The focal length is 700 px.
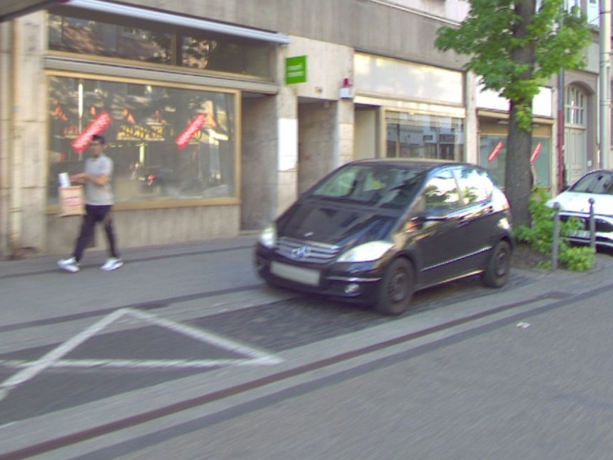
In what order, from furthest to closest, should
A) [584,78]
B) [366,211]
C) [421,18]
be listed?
[584,78] → [421,18] → [366,211]

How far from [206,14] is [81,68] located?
114 inches

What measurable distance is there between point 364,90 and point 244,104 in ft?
10.1

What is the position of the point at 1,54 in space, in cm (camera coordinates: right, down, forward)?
(-415, -229, 891)

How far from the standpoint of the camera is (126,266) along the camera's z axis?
919cm

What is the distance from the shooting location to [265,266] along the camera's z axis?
8262 mm

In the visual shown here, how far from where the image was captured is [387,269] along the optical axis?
7574 mm

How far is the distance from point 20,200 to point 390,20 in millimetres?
10225

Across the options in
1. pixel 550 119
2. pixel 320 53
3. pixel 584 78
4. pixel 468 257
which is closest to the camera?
pixel 468 257

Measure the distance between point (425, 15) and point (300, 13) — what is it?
4.88m

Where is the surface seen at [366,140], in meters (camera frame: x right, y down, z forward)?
(1.37, -2.04, 16.94)

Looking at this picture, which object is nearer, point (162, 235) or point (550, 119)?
point (162, 235)

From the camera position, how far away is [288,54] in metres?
13.8

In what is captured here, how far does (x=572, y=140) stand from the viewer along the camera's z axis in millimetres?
26570

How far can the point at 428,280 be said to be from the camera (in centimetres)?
846

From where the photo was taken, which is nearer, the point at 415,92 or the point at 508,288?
the point at 508,288

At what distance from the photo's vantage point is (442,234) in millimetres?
8331

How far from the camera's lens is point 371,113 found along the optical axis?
16831 millimetres

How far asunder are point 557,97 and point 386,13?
33.3ft

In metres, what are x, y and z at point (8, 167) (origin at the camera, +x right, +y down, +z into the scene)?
(-4.11, -0.81, 9.17)

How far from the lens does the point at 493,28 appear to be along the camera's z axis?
41.7ft

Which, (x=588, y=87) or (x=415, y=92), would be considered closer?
(x=415, y=92)

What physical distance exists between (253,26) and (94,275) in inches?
245
